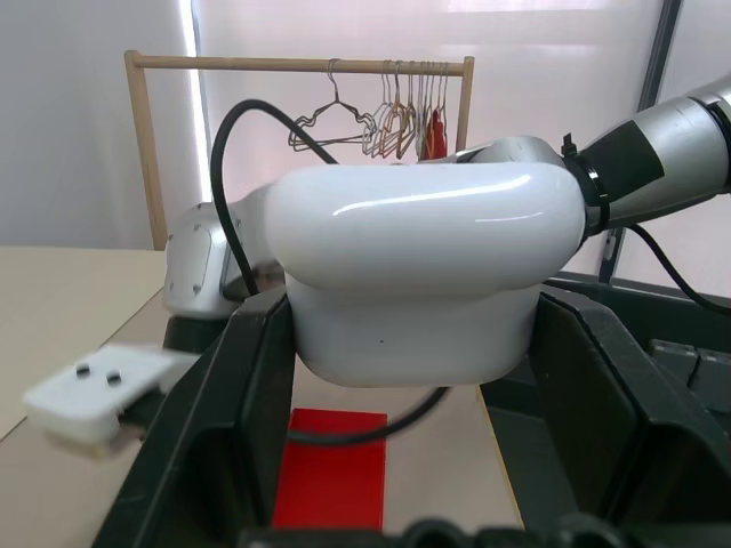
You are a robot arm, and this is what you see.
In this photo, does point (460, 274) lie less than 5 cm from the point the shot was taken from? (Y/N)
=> N
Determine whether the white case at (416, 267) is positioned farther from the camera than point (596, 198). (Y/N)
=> N
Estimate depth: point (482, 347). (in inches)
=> About 3.6 in.
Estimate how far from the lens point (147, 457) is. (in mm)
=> I'd say 62 mm.
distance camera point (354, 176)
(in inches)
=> That's 3.0 in.
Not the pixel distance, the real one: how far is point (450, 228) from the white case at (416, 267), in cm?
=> Estimated: 0.9 cm.
